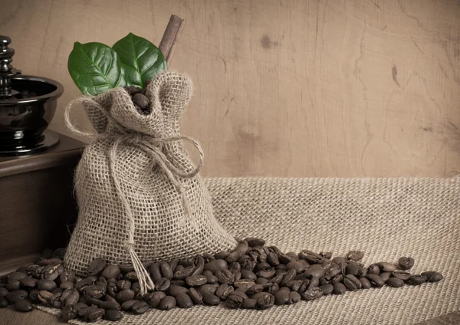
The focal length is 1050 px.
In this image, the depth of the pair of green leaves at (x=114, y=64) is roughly 572 mm.
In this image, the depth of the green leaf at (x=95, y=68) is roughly 569 mm.
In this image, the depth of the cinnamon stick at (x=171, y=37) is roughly 596 mm.
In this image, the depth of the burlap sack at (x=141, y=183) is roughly 557 mm.
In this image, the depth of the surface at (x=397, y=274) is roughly 560 mm.
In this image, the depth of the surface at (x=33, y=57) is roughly 643 mm.
